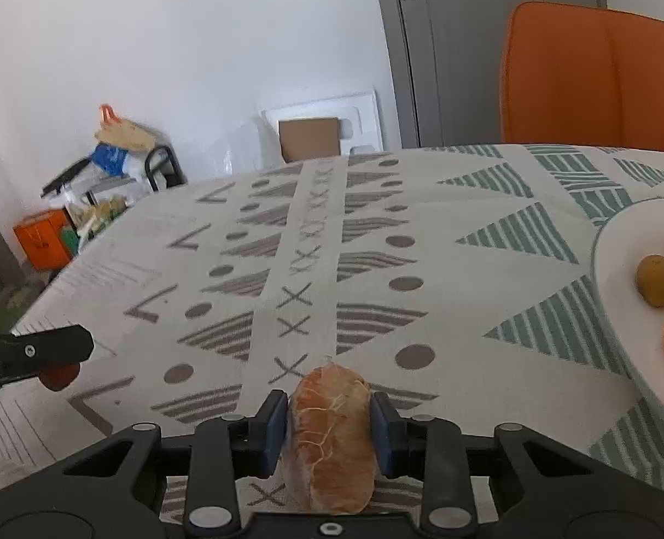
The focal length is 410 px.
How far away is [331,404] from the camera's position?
4.73 inches

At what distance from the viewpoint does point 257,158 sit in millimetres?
1479

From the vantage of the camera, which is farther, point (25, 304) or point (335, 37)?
point (25, 304)

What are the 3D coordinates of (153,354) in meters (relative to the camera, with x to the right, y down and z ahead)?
(-0.107, 0.049, 0.225)

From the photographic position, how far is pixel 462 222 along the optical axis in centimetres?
27.0

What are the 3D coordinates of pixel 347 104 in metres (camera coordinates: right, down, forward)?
(0.059, -0.638, 1.492)

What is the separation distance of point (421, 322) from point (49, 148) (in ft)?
7.511

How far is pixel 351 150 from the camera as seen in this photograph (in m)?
1.593

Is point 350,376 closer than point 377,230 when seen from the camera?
Yes

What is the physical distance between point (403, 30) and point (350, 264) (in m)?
1.383

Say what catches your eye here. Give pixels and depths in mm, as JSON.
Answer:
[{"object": "white round plate", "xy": [615, 268], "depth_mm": 167}, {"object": "greenish-brown round fruit", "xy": [657, 280], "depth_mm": 163}]

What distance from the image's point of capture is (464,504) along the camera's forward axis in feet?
0.187

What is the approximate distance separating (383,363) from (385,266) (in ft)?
0.234

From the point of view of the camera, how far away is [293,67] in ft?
4.751

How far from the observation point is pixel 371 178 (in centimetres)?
35.5

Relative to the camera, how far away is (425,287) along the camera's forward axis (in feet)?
0.732

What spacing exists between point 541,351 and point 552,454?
0.113 m

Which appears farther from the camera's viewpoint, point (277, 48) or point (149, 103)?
point (149, 103)
